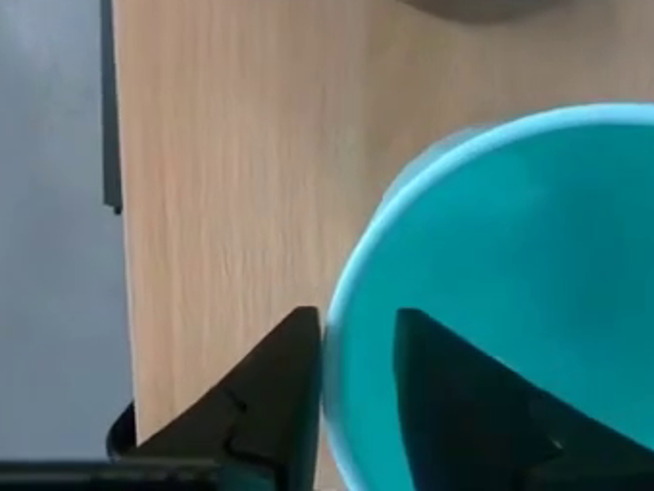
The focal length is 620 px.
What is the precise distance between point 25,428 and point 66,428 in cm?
8.4

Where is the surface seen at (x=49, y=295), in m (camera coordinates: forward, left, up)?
(1.128, 0.510, -0.091)

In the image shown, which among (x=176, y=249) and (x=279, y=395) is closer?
(x=279, y=395)

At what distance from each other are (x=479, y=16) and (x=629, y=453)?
0.139 meters

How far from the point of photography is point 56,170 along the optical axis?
3.527ft

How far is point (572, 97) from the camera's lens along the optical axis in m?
0.173

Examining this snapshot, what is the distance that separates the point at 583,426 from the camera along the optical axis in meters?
0.067

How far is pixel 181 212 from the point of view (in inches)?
7.58

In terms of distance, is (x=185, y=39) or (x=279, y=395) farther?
(x=185, y=39)

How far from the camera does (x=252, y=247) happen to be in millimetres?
193

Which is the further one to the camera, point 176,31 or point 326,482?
point 326,482

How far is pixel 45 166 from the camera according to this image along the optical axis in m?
1.076

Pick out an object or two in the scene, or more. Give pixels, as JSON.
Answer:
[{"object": "teal mug", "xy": [614, 322]}]

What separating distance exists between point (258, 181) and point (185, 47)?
0.045 m

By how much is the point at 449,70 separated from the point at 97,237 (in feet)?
3.336

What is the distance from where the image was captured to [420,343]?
0.298 ft

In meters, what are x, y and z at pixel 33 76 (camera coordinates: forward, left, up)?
(1.045, 0.504, 0.291)

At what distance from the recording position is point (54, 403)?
1172 millimetres
